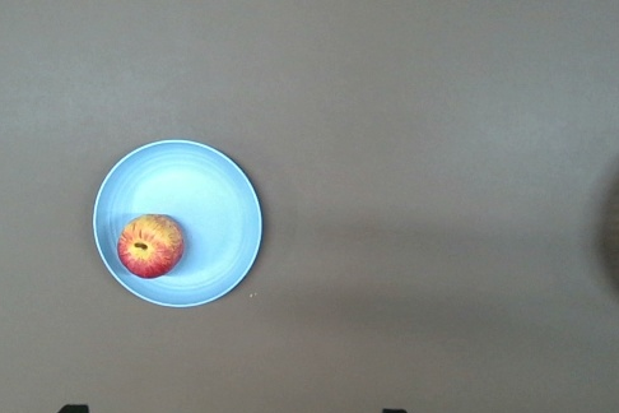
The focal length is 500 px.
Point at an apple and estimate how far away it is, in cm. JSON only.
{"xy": [149, 246], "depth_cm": 55.1}
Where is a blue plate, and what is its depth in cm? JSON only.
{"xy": [214, 194], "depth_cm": 59.8}
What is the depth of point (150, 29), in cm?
57.1
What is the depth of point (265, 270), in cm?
62.1
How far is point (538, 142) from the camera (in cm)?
59.6
